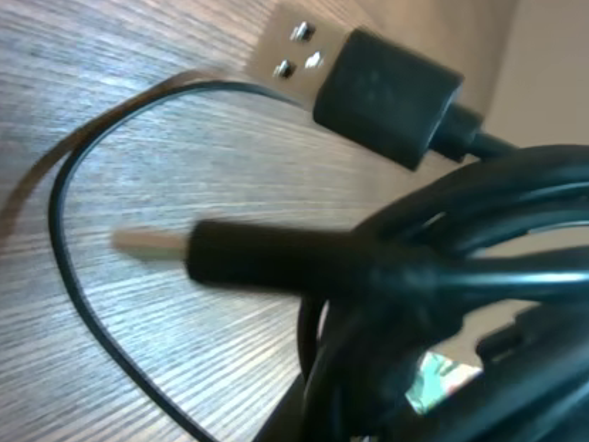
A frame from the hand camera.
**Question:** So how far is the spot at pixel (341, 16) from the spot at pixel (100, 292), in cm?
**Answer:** 17.6 centimetres.

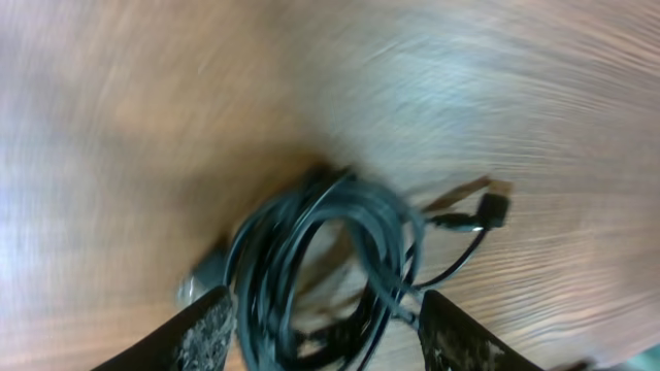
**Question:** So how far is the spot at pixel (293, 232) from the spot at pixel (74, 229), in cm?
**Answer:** 7.3 centimetres.

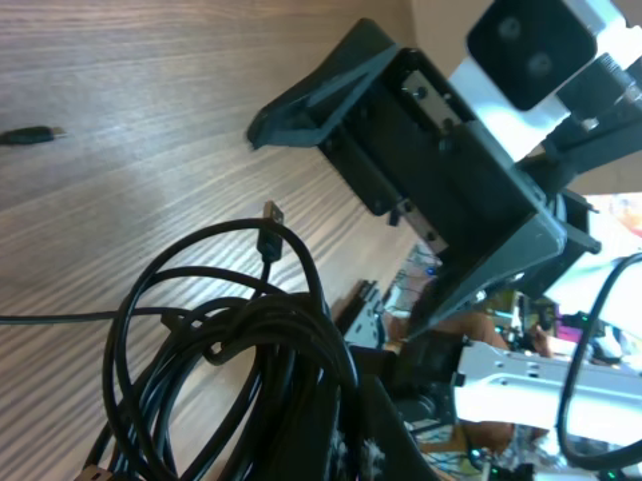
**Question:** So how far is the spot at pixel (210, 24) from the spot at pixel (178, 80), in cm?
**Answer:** 6.3 centimetres.

